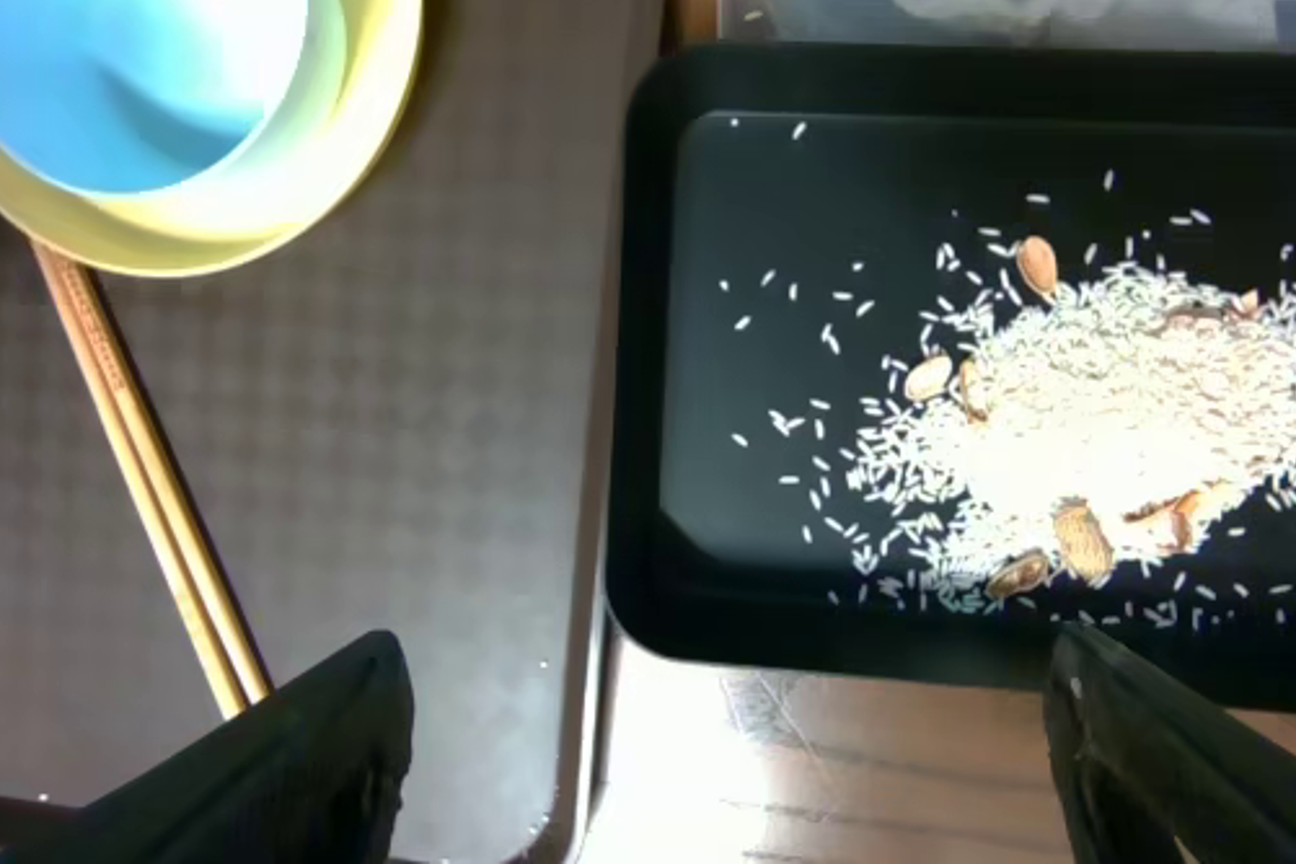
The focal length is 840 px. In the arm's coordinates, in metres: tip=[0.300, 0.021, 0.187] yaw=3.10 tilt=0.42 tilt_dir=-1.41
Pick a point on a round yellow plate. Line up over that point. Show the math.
Round yellow plate: pixel (125, 241)
Where the gripper would land: (763, 484)
Gap right in the picture ≈ -0.227 m
Gap up in the picture ≈ 0.084 m
Picture right, in the arm's axes = (cos(yaw), sin(yaw)) = (cos(3.10), sin(3.10)) = (-0.999, 0.042)
Picture up, in the arm's axes = (-sin(yaw), cos(yaw)) = (-0.042, -0.999)
Move = gap right × picture right + gap up × picture up = -0.227 × (-0.999, 0.042) + 0.084 × (-0.042, -0.999) = (0.223, -0.093) m
Goal = tip + move = (0.300, 0.021) + (0.223, -0.093) = (0.523, -0.072) m
Distance to move = √(0.223² + (-0.093)²) = 0.242 m
Lined up before the move (within 0.02 m)? 0.242 ≥ 0.02, so no
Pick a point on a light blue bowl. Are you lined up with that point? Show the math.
Light blue bowl: pixel (125, 34)
Where the gripper would land: (763, 484)
Gap right in the picture ≈ -0.228 m
Gap up in the picture ≈ 0.157 m
Picture right, in the arm's axes = (cos(yaw), sin(yaw)) = (cos(3.10), sin(3.10)) = (-0.999, 0.042)
Picture up, in the arm's axes = (-sin(yaw), cos(yaw)) = (-0.042, -0.999)
Move = gap right × picture right + gap up × picture up = -0.228 × (-0.999, 0.042) + 0.157 × (-0.042, -0.999) = (0.221, -0.166) m
Goal = tip + move = (0.300, 0.021) + (0.221, -0.166) = (0.521, -0.145) m
Distance to move = √(0.221² + (-0.166)²) = 0.276 m
Lined up (within 0.02 m)? 0.276 ≥ 0.02, so no
